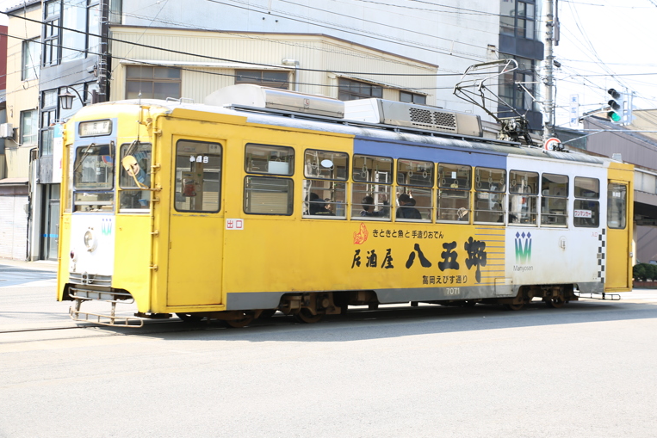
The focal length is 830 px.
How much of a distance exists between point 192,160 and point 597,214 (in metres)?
9.72

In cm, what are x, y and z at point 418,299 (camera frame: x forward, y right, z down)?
(1378, 148, 133)

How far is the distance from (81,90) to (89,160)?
18455 millimetres

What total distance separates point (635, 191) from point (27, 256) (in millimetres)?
23512

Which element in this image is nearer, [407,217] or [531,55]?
[407,217]

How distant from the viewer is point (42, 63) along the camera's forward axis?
31653 millimetres

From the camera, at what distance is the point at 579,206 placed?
55.4 ft

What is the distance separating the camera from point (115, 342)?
10318 millimetres

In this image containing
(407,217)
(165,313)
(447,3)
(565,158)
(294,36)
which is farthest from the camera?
(447,3)

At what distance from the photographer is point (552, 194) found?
16.3 meters

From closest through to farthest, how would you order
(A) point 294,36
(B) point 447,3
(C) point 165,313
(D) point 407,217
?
1. (C) point 165,313
2. (D) point 407,217
3. (A) point 294,36
4. (B) point 447,3

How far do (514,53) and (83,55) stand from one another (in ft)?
72.6

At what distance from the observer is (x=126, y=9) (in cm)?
2936

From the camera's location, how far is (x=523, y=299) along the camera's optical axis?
1639 centimetres

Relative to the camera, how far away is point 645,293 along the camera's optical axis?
977 inches

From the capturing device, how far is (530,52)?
42320mm

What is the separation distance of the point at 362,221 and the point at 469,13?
98.4ft

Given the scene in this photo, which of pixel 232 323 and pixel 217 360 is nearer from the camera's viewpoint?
pixel 217 360

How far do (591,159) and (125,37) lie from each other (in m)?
16.9

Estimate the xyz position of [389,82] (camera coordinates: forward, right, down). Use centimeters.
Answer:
(3235, 240, -537)

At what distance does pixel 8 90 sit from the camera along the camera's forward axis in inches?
1341

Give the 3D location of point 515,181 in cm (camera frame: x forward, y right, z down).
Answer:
(1543, 349, -71)

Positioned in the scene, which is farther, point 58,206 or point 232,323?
point 58,206
